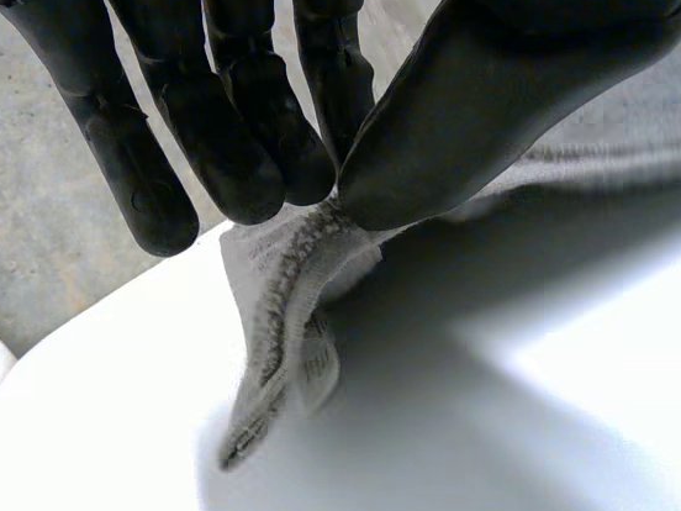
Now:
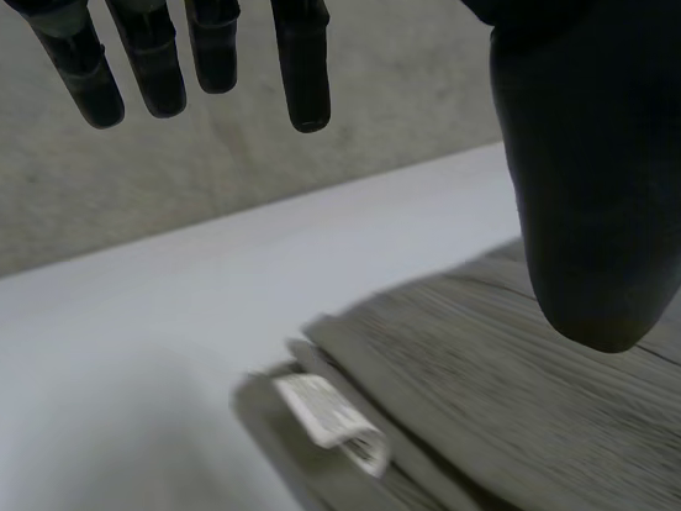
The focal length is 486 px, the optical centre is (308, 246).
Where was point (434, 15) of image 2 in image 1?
out of view
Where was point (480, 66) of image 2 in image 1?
out of view
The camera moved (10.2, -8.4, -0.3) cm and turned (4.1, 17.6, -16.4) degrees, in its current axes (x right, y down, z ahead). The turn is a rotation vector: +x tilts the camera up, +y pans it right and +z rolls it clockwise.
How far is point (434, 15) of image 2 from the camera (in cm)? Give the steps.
Same point in image 1: out of view, so can't triangulate
Estimated depth ~ 75.9 cm
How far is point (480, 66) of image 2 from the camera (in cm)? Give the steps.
Same point in image 1: out of view, so can't triangulate
Estimated depth ~ 83.4 cm
